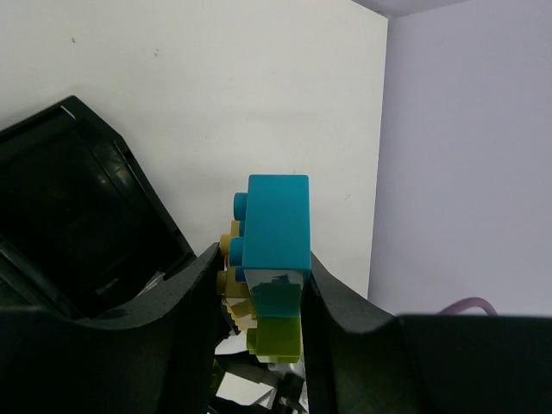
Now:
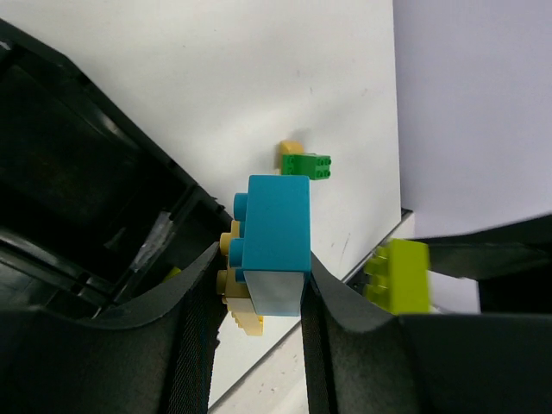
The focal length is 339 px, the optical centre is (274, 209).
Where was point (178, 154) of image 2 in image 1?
[179, 222]
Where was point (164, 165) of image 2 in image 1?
[170, 231]
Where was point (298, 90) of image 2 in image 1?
hidden
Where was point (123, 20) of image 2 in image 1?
[164, 109]
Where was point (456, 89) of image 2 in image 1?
[426, 209]
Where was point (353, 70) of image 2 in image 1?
[340, 177]
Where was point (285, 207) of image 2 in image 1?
moved
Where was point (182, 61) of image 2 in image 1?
[202, 147]
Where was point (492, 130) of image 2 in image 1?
[453, 250]
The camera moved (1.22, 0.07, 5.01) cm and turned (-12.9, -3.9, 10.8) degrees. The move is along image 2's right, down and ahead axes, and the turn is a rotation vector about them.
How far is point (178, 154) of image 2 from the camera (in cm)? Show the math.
In image 1: (179, 222)
Lens distortion: small
Without the rotation = (179, 222) rotated by (12.9, 3.9, -10.8) degrees = (199, 161)
Shift in x = 199 - 178 = 21 px
Pixels from centre = 199 - 274 = -75 px
Depth = (focal length · move right - pixels from centre · move ahead) / shift = (339 · 1.22 - (-75) · 5.01) / 21 = (413.58 - (-375.75)) / 21 = 789.33 / 21 = 37.6 cm
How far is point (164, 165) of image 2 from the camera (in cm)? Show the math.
In image 1: (170, 231)
Lens distortion: small
Without the rotation = (170, 231) rotated by (12.9, 3.9, -10.8) degrees = (193, 172)
Shift in x = 193 - 164 = 29 px
Pixels from centre = 193 - 274 = -81 px
Depth = (focal length · move right - pixels from centre · move ahead) / shift = (339 · 1.22 - (-81) · 5.01) / 29 = (413.58 - (-405.81)) / 29 = 819.39 / 29 = 28.3 cm
